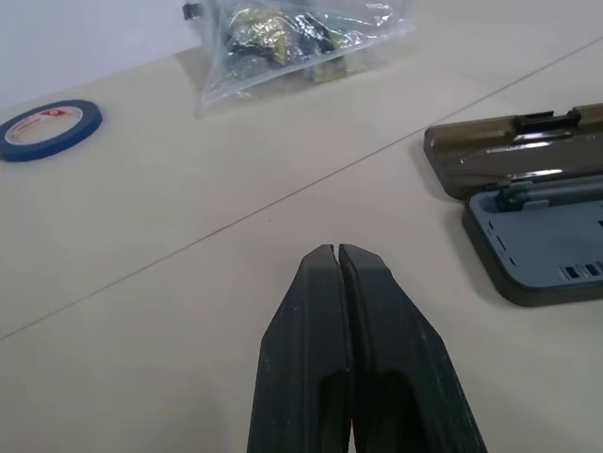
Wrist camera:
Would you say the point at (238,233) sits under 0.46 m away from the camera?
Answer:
Yes
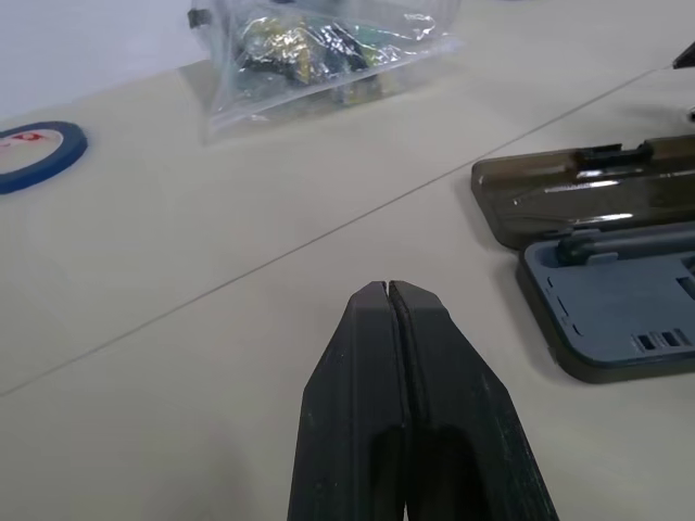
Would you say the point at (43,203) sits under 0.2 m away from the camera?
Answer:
No
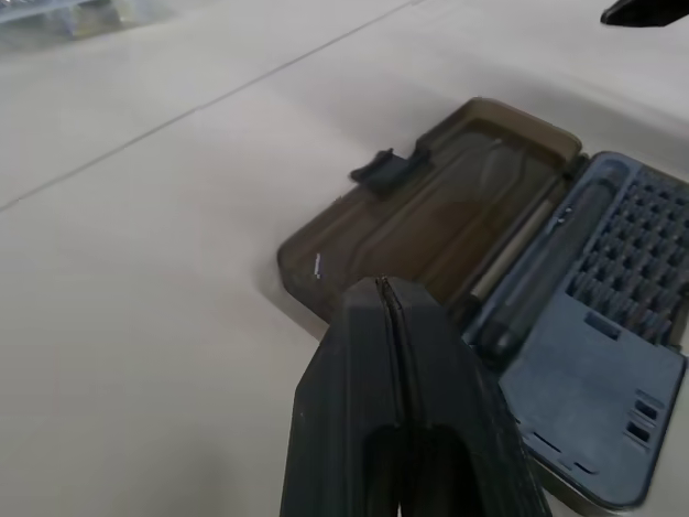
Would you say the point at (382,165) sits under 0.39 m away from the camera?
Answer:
Yes
